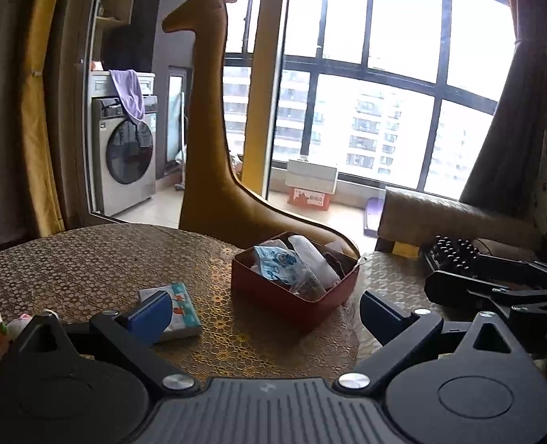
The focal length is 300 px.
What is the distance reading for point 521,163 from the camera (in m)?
0.730

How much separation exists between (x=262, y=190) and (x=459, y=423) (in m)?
1.157

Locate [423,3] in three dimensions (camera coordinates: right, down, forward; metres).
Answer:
(1.270, -1.832, 1.772)

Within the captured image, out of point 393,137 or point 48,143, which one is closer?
point 48,143

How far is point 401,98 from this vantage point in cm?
218.4

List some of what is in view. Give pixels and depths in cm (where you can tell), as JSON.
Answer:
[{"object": "table", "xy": [69, 259], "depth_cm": 53.8}, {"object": "flat tissue pack", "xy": [184, 312], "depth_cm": 43.4}, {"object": "small pink-and-white toy", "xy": [11, 327]}, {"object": "red box", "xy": [269, 293], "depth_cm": 47.5}, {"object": "padded chair", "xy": [441, 215], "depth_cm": 79.0}]

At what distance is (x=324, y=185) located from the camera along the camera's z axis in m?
2.369

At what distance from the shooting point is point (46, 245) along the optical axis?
1.852 ft

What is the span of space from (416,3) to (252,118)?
6.737ft

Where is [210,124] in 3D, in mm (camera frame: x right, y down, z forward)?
(-198, -311, 905)

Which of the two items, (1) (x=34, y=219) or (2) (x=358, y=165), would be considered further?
(2) (x=358, y=165)

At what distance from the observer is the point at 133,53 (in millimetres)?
1921

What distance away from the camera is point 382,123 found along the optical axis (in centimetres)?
232.1

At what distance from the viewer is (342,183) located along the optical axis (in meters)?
2.533

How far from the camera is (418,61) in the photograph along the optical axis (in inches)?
79.16

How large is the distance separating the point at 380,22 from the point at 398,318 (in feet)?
8.758

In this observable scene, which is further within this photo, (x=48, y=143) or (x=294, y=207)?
(x=294, y=207)

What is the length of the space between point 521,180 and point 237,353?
3.320 ft
